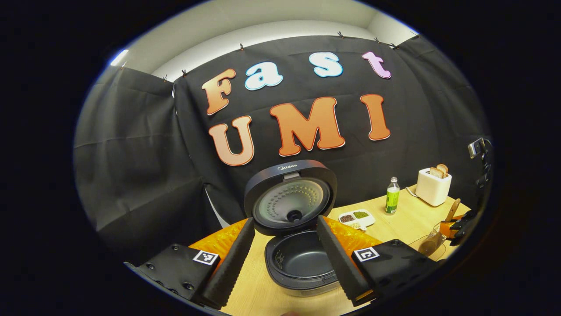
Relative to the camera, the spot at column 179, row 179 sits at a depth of 72.1 centimeters.
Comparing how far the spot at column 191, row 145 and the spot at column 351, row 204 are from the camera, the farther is the spot at column 191, row 145.
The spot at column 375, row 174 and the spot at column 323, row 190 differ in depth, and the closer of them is the spot at column 323, row 190.
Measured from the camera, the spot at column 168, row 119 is 72.3 centimeters away.
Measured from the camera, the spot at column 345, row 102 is 62.2 centimeters away.
